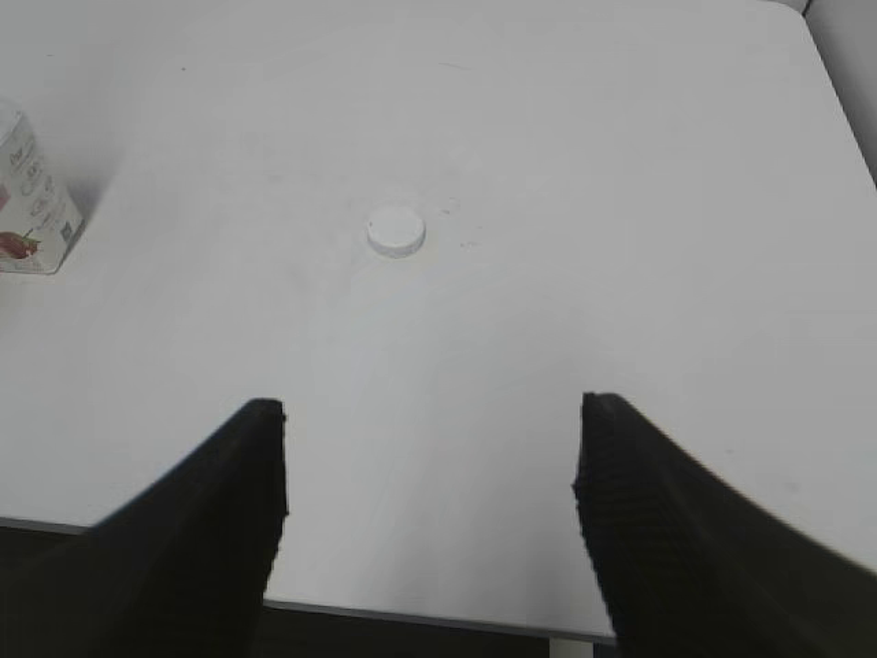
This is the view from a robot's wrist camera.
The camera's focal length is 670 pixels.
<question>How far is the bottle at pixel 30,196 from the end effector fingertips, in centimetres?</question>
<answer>37.3</answer>
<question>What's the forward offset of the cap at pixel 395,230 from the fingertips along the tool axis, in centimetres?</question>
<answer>34.3</answer>
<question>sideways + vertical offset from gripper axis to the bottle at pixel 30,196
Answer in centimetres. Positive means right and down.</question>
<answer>-23.0, 3.3</answer>
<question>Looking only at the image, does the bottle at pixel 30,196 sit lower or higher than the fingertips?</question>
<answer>higher</answer>
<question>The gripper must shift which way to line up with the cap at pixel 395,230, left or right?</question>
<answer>left</answer>
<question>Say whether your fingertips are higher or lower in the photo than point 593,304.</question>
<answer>lower</answer>
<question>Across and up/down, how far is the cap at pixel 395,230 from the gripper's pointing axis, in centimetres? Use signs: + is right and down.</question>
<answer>-2.1, 7.2</answer>
